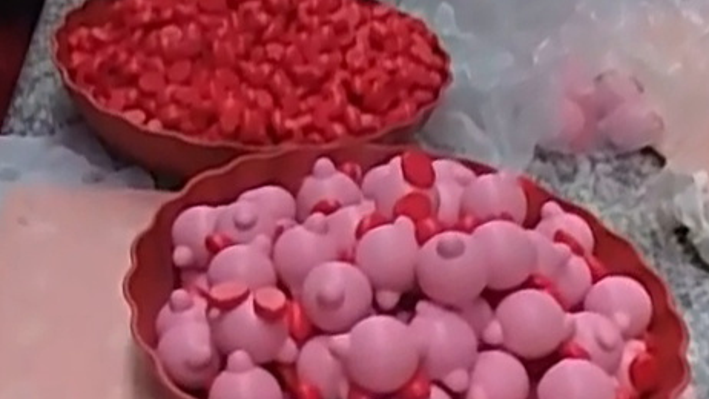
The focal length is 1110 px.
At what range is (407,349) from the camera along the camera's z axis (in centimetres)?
42.9

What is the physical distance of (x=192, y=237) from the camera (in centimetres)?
50.1

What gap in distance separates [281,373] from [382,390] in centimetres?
4.4

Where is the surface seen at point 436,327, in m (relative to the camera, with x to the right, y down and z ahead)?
(0.032, 0.050, 0.436)

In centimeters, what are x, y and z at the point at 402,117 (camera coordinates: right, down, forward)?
(2.7, -4.7, 63.9)

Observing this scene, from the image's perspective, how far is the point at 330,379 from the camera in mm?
441

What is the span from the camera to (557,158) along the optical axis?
691mm

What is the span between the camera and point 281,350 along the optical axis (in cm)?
43.4

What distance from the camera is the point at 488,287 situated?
1.496 ft

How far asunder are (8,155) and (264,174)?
16.3 cm

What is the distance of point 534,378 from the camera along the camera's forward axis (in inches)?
18.03

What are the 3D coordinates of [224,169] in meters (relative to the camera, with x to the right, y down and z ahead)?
(-0.066, -0.015, 0.564)

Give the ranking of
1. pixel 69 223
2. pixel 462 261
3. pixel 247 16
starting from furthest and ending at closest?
1. pixel 247 16
2. pixel 69 223
3. pixel 462 261

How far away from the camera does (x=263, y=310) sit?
0.43 m

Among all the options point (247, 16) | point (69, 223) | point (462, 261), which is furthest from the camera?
point (247, 16)

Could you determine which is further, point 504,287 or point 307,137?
point 307,137

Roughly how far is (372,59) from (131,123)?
0.464ft

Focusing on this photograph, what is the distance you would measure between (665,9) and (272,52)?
0.804ft

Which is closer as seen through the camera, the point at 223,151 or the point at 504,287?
the point at 504,287

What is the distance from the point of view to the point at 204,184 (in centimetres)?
55.0

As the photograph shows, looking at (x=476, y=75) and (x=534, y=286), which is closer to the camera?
(x=534, y=286)

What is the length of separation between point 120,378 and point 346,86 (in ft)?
0.73

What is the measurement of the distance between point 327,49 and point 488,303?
8.87 inches
